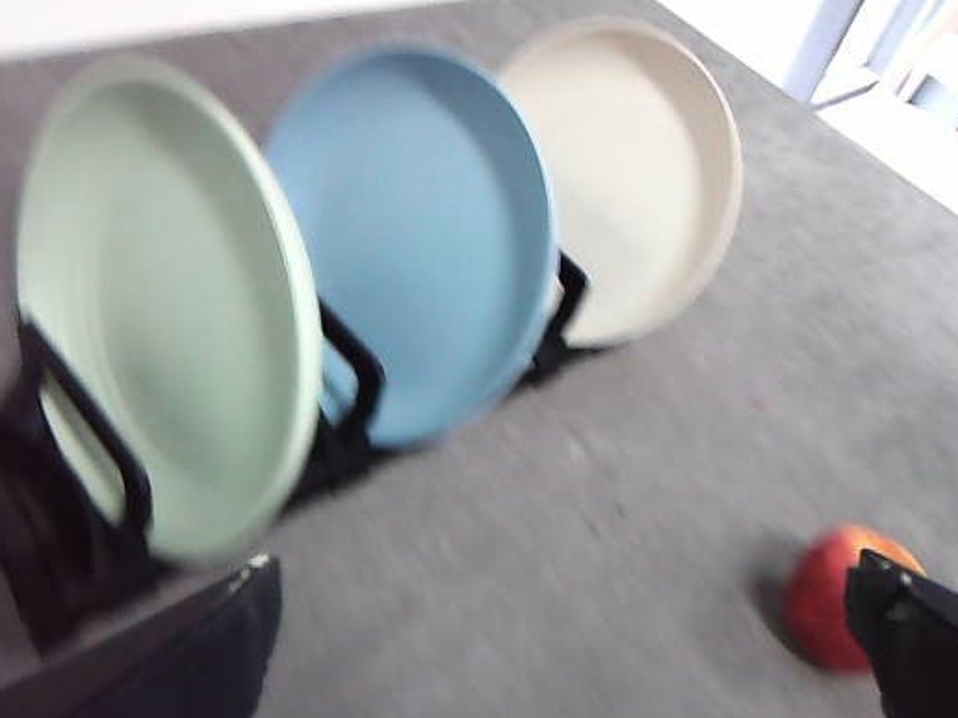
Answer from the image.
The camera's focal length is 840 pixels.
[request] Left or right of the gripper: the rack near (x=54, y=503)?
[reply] left
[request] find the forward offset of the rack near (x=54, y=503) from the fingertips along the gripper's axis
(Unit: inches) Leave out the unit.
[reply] 9
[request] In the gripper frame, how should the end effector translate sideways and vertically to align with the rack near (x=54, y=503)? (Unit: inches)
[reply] left by 9 and down by 4
